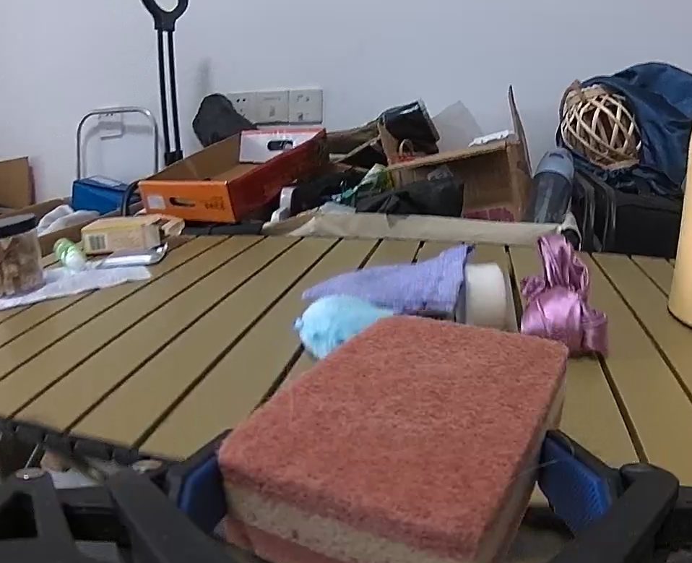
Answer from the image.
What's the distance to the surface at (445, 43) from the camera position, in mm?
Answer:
approx. 1198 mm
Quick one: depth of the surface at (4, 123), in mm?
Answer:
approx. 1498 mm
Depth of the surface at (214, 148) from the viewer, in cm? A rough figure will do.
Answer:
approx. 112 cm
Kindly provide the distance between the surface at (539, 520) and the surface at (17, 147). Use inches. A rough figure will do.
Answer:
approx. 73 in
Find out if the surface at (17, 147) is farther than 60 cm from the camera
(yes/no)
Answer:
yes
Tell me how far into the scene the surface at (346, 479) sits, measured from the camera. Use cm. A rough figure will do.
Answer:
approx. 10 cm
